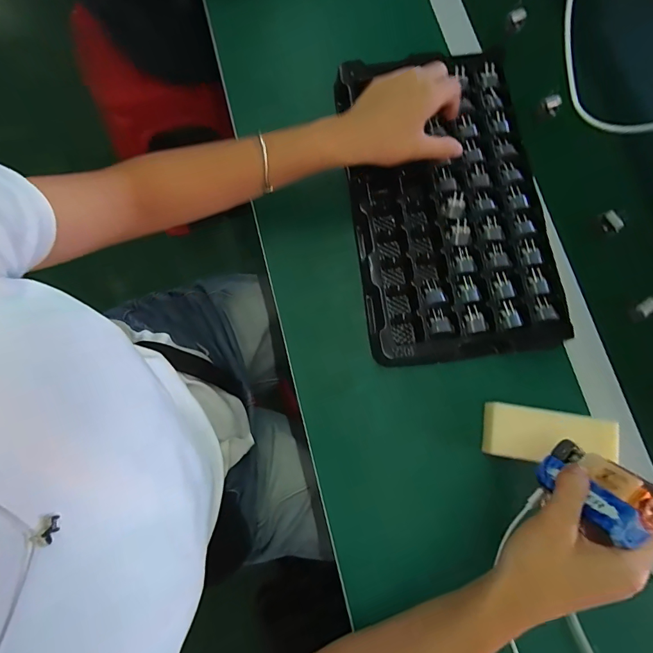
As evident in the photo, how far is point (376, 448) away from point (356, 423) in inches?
1.34

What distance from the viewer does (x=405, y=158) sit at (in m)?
0.396

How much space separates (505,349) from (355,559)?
265mm

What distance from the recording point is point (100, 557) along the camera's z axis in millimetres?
215

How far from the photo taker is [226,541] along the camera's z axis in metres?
0.474

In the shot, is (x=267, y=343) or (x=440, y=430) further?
(x=267, y=343)

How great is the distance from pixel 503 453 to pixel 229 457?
0.296 meters

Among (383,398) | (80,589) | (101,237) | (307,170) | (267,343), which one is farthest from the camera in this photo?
(267,343)

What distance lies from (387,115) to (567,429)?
35.2cm

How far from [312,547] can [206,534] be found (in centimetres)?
24.2

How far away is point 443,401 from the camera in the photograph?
42.7 cm

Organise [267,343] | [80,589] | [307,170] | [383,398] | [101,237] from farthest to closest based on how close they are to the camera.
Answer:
[267,343]
[383,398]
[307,170]
[101,237]
[80,589]

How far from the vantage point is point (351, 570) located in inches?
14.97

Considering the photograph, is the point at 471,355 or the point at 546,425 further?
the point at 471,355

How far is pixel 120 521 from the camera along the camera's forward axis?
0.769ft

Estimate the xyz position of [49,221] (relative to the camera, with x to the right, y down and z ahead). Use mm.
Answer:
(-200, -76, 277)

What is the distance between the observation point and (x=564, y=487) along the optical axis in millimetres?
298

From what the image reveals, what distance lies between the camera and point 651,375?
0.489m

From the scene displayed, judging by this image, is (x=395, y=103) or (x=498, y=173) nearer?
(x=395, y=103)

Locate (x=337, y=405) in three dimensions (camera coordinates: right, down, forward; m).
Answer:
(0.012, 0.090, 0.440)

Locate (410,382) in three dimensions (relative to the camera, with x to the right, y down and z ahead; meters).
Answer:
(0.096, 0.064, 0.436)

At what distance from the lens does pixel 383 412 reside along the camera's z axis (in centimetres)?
43.5

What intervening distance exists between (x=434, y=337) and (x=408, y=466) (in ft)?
0.466
